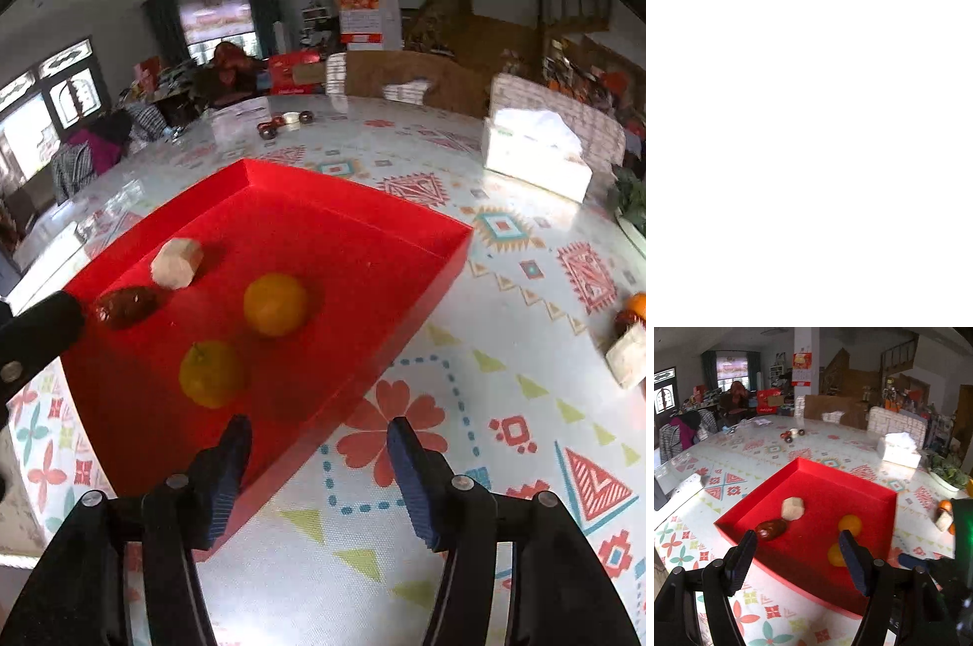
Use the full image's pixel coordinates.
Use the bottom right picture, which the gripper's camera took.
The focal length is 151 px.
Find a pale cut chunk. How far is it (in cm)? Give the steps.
Pixel: (793, 508)
Edges: (780, 509), (804, 509)
Apparent span = 804 - 780 = 24 px
Actual span ≈ 3.7 cm
Distance = focal length · actual span / apparent span = 151 · 3.7 / 24 = 23.3 cm
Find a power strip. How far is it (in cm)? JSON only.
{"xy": [669, 504], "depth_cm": 23.8}
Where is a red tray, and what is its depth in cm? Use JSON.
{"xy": [853, 482], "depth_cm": 29.3}
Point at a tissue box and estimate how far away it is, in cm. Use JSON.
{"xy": [899, 448], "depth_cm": 38.0}
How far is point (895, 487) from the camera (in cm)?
32.0
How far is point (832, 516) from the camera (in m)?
0.251
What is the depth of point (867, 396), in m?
2.668
